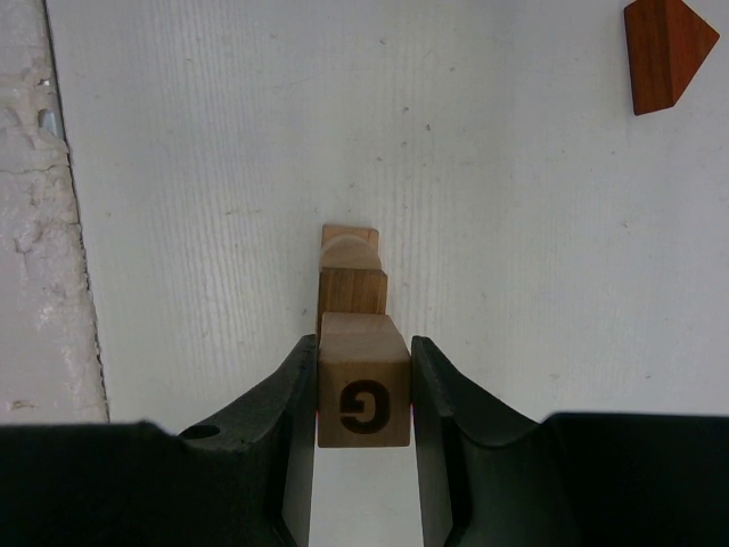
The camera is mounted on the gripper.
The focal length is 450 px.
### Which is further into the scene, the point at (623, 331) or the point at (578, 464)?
the point at (623, 331)

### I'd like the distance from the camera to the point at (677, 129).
0.261 metres

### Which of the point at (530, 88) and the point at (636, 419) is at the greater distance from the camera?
the point at (530, 88)

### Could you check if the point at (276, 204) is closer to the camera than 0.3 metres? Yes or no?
yes

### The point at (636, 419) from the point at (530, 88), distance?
0.252 metres

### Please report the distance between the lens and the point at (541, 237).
0.261 metres

